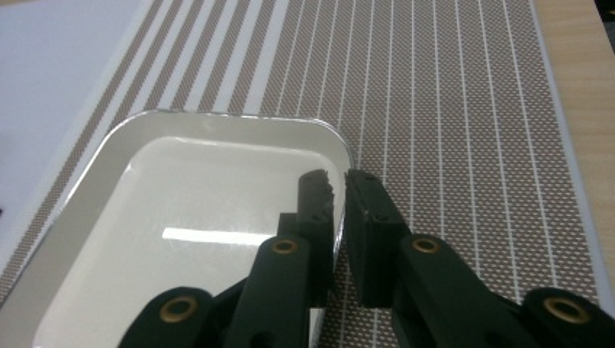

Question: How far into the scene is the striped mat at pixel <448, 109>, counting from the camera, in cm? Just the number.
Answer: 16.4

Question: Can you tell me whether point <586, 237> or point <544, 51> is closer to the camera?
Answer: point <586, 237>

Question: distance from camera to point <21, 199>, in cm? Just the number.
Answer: 20.9

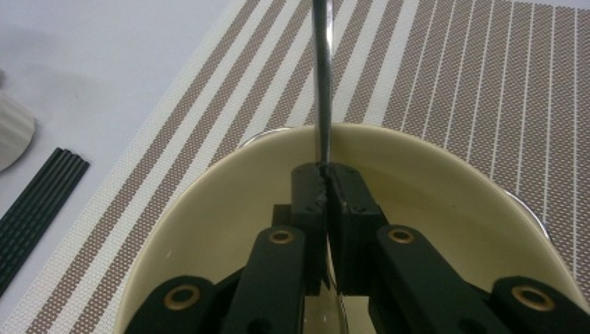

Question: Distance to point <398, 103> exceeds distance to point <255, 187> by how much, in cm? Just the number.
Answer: 7.7

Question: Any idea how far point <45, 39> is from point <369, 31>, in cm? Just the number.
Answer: 27.6

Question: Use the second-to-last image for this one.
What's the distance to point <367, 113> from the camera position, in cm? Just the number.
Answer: 17.3

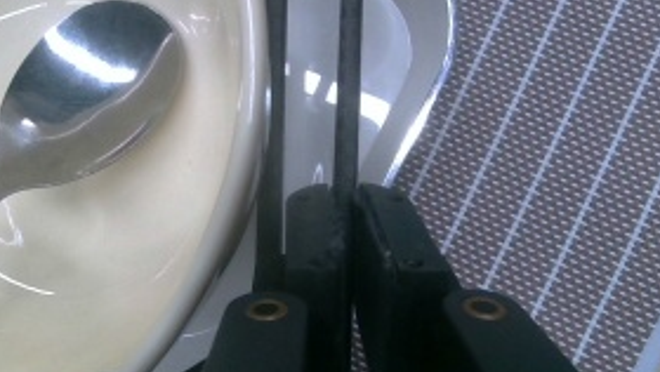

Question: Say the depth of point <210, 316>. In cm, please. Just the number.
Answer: 11.5

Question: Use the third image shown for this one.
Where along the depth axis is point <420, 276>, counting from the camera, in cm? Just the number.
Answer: 7.4

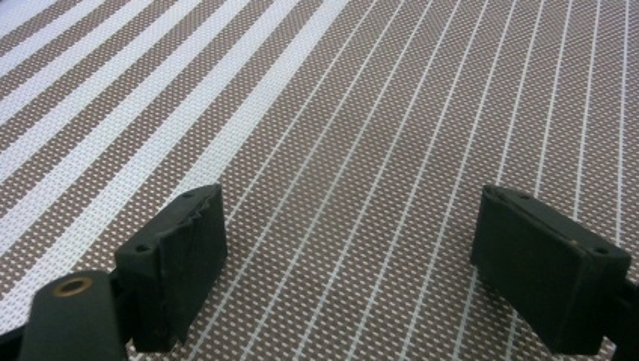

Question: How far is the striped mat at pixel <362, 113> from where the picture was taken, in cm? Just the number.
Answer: 13.0

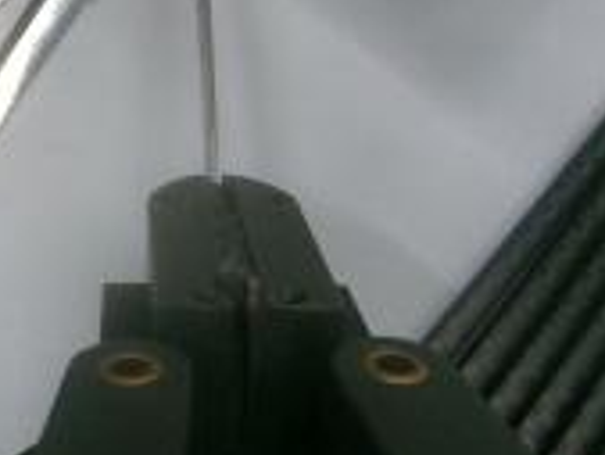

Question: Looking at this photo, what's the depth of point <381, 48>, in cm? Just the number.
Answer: 14.3

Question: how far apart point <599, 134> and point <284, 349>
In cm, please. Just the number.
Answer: 8.6

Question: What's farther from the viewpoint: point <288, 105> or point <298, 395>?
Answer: point <288, 105>

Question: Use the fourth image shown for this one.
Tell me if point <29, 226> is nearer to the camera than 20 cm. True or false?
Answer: True.

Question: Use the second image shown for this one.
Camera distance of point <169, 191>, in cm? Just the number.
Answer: 18.0

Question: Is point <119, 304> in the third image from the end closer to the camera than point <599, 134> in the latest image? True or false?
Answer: True.

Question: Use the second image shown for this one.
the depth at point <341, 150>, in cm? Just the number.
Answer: 9.1

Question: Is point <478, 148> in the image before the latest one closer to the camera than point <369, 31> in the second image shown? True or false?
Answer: True.

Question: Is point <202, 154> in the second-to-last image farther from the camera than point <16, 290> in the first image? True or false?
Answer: False.

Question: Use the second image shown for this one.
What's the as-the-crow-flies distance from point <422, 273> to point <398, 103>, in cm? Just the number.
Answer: 15.1

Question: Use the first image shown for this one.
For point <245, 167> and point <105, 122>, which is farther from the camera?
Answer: point <105, 122>

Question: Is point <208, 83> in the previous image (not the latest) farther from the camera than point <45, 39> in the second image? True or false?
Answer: False.

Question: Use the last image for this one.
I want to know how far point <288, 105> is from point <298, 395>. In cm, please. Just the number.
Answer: 7.0

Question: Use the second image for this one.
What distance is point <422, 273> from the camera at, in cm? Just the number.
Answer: 5.7

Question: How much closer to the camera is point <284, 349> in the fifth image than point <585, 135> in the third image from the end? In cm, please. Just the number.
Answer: 5.6

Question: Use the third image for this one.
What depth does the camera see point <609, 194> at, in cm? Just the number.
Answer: 13.2

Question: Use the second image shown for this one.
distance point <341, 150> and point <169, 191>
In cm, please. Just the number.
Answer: 12.7

